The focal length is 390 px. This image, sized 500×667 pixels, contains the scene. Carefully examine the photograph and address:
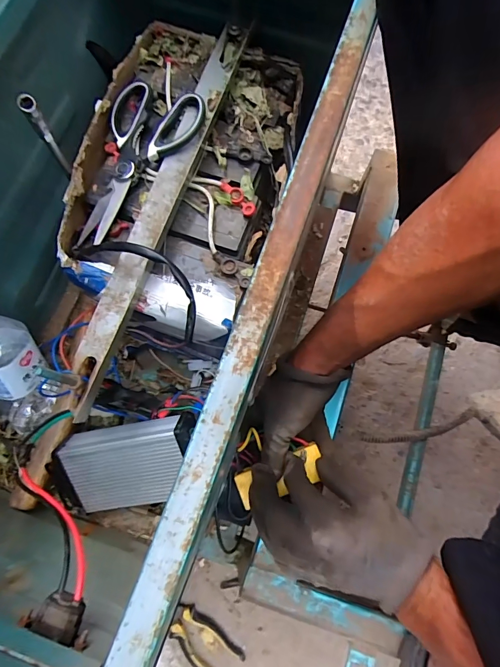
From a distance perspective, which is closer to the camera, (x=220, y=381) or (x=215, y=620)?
(x=220, y=381)

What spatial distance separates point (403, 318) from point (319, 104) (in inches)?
6.32

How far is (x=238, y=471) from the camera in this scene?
41.3cm

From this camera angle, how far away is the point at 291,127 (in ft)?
1.335

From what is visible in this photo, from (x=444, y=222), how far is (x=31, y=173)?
414mm

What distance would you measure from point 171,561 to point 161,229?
0.977 feet

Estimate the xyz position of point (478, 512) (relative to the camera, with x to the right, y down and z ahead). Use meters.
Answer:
(0.441, 0.346, 0.748)

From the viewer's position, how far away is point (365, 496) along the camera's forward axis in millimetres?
341

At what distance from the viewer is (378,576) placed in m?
0.307

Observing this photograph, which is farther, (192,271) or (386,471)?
(386,471)

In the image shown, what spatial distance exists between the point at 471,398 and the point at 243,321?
0.748 metres

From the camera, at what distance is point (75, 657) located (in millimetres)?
214

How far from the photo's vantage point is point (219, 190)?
402 millimetres

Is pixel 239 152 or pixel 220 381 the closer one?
pixel 220 381

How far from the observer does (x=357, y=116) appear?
3.085ft

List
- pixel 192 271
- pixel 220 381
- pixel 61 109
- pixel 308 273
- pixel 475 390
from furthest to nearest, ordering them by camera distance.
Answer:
pixel 475 390 > pixel 308 273 > pixel 61 109 > pixel 192 271 > pixel 220 381

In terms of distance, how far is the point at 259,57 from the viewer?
438mm

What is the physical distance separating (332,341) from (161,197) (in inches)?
8.88

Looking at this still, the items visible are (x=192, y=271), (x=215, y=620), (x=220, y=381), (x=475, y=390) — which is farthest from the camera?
(x=475, y=390)

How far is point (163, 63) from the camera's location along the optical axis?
0.442 m

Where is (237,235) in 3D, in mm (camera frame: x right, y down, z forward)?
(-13, -100, 397)

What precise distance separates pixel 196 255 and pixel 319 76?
0.293 metres

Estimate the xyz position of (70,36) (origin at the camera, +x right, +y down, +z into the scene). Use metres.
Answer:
(-0.185, -0.305, 0.399)
